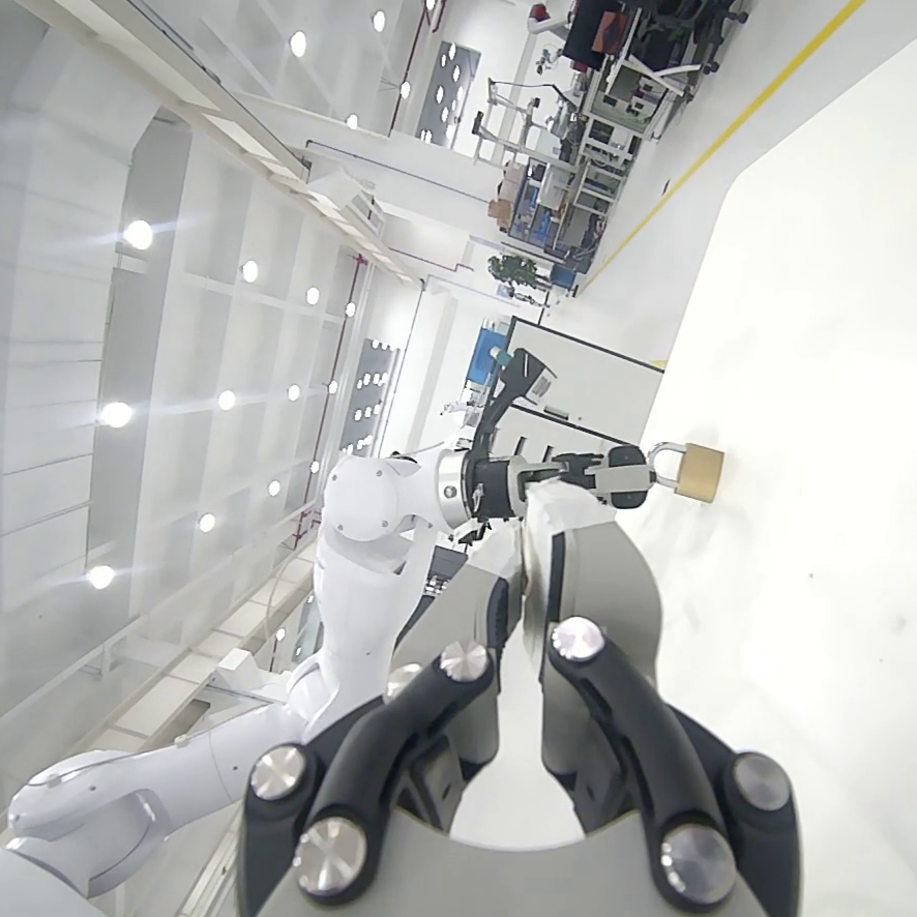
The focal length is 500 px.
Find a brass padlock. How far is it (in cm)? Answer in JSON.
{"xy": [696, 479], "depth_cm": 41.4}
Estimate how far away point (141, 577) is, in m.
4.489
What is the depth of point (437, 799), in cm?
8.5
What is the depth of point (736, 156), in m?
2.758
